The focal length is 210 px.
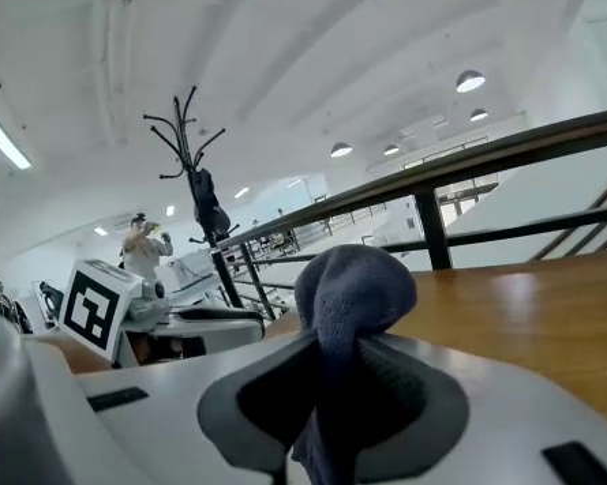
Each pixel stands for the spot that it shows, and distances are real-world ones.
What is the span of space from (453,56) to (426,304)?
6.190 meters

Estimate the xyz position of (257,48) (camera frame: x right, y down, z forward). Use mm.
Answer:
(-963, -3452, 2865)

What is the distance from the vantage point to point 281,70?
3569 mm

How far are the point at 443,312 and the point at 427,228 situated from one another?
0.957 ft

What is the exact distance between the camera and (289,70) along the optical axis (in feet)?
11.867

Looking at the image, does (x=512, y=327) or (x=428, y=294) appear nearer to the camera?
(x=512, y=327)

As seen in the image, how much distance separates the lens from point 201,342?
6.70 inches

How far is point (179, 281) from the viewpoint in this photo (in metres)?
2.004

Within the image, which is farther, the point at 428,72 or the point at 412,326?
the point at 428,72

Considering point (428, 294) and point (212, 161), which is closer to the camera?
point (428, 294)

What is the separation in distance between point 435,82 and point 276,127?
4601 mm

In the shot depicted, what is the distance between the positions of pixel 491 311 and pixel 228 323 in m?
0.414

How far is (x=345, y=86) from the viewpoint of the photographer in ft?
14.667

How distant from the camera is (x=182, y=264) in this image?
2.107m

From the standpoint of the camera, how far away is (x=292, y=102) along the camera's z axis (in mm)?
4729

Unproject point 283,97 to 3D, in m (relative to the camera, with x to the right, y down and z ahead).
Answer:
(-0.596, -3.536, 4.440)

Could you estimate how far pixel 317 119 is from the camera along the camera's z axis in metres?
5.605

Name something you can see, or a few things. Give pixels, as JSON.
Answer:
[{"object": "dark blue cloth", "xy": [352, 292]}]
